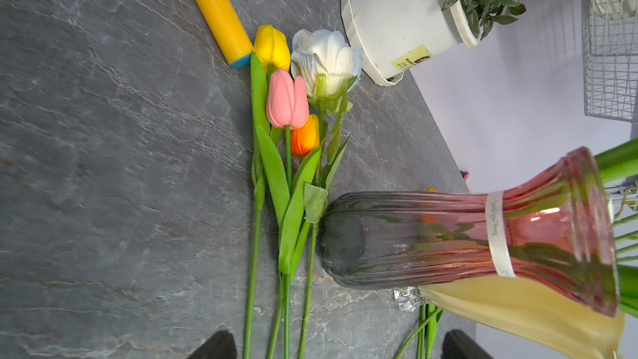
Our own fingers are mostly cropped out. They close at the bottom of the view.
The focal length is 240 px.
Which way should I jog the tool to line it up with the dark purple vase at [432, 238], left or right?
right
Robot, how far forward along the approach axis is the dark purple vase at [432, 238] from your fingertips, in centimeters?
10.0cm
